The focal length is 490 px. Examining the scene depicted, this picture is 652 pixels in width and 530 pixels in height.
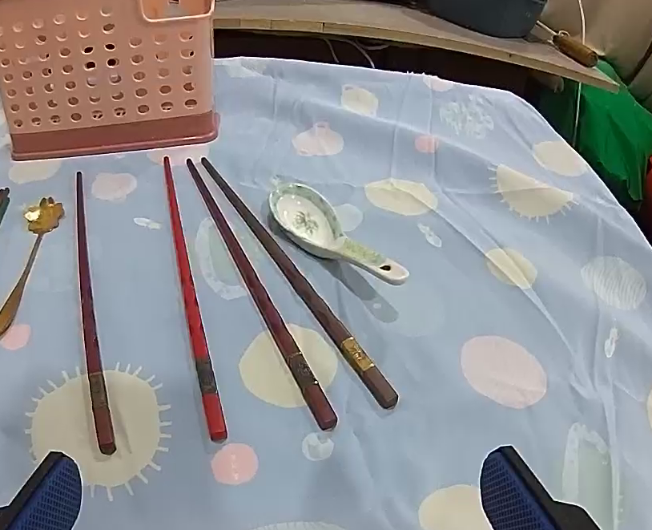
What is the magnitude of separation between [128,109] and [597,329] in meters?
0.362

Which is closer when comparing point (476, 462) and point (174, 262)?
point (476, 462)

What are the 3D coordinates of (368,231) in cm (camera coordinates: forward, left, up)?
(30.7, -2.6, 2.1)

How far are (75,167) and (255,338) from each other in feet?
0.736

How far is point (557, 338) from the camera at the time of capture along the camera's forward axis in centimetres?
25.0

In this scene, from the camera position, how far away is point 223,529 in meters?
0.164

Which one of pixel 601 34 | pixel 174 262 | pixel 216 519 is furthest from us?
pixel 601 34

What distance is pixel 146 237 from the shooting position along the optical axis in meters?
0.290

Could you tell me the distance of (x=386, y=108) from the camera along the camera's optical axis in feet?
1.430

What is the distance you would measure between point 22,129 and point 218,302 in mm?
257

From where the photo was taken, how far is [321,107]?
0.423 meters

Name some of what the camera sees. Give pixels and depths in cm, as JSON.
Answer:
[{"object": "tablecloth", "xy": [558, 293], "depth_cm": 27.6}, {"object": "ceramic spoon", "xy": [326, 233], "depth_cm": 30.0}]

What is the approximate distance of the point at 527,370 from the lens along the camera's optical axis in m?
0.233

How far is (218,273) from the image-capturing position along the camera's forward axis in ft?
0.889

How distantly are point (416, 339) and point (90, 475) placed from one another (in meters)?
0.166

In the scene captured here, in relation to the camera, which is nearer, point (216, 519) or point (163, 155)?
point (216, 519)

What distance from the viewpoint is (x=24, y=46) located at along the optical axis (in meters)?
0.306

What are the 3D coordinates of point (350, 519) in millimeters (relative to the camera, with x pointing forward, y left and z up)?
(172, -11, -96)
